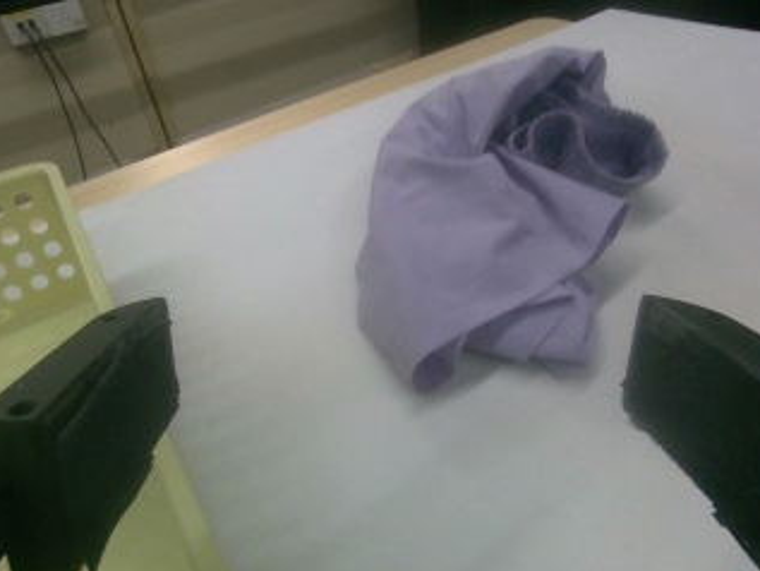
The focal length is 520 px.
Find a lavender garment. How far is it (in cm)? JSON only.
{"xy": [511, 159], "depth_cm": 29.4}
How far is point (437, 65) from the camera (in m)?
0.59
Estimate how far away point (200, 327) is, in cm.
28.5
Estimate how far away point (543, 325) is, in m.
0.23
